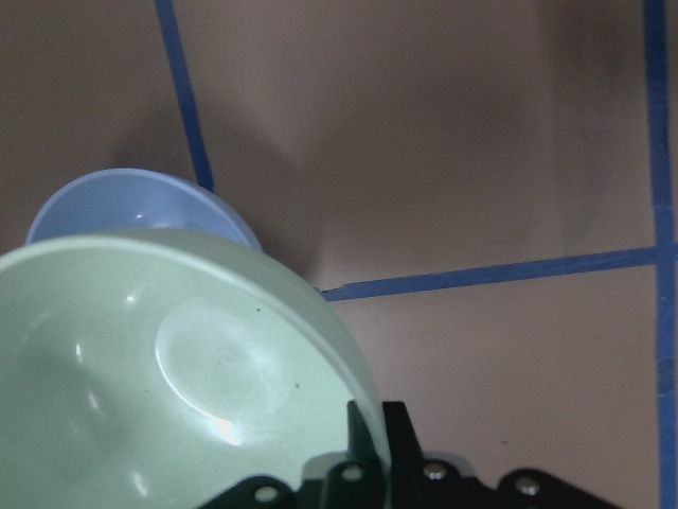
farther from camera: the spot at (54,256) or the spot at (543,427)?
spot at (543,427)
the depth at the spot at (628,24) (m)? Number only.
0.239
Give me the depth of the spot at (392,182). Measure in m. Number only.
0.274
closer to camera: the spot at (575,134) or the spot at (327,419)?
spot at (327,419)
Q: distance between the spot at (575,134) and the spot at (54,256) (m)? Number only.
0.241
